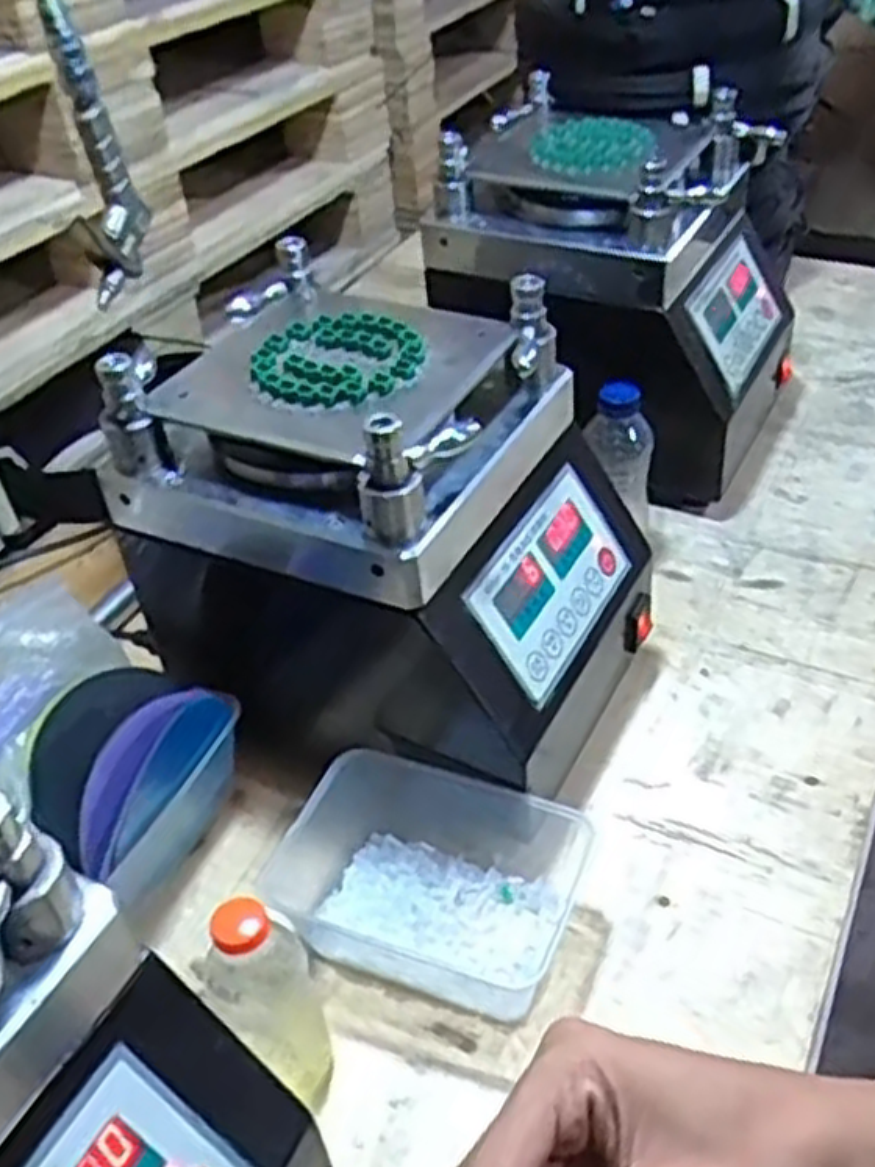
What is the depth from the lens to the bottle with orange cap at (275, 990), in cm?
55.3
